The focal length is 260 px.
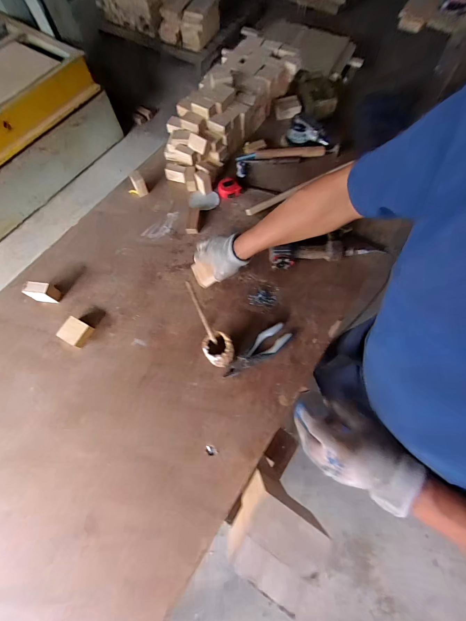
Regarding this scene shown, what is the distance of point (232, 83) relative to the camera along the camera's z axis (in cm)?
84.0

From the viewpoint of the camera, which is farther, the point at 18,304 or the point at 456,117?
the point at 18,304

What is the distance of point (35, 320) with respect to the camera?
2.296 ft

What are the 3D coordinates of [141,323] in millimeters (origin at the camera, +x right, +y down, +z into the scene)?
(-246, 36, 707)

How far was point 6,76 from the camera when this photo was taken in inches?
47.43

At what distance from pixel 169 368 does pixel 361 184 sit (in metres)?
0.54

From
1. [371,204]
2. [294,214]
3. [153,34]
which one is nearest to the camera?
[371,204]

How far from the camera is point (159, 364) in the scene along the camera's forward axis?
2.140 ft

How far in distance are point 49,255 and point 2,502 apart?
597mm

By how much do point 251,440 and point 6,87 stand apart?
1825 millimetres

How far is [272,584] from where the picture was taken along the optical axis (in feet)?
1.19

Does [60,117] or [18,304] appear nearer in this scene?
[18,304]

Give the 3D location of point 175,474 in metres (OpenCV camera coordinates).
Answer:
(-0.124, 0.351, 0.563)

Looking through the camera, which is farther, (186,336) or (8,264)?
(8,264)

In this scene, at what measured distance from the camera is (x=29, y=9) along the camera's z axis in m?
1.55

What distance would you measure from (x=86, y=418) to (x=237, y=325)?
0.42 meters

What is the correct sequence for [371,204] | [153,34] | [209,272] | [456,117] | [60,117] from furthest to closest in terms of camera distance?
[153,34], [60,117], [209,272], [371,204], [456,117]

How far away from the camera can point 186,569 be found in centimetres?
49.7

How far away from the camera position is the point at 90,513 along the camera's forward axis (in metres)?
0.54

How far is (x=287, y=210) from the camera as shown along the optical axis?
1.547 ft

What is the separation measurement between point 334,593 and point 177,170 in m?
1.67

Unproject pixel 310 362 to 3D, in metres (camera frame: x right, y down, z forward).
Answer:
(0.189, 0.126, 0.641)

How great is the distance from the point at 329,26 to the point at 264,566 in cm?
248.7
